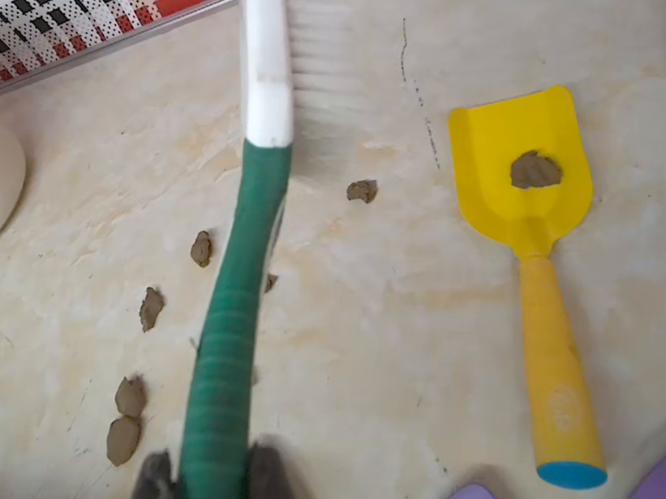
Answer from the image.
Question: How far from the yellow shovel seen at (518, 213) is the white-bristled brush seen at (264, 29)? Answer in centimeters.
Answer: ~25.5 cm

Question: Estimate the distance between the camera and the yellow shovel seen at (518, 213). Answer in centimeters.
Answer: It's about 34.9 cm away.

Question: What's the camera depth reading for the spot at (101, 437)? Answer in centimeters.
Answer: Its depth is about 37.1 cm.

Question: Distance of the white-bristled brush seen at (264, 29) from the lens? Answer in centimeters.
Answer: It's 12.5 cm away.

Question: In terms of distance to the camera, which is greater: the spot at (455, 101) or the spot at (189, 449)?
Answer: The spot at (455, 101) is the more distant one.

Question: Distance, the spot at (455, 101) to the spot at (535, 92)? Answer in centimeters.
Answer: The distance is about 4.8 cm.

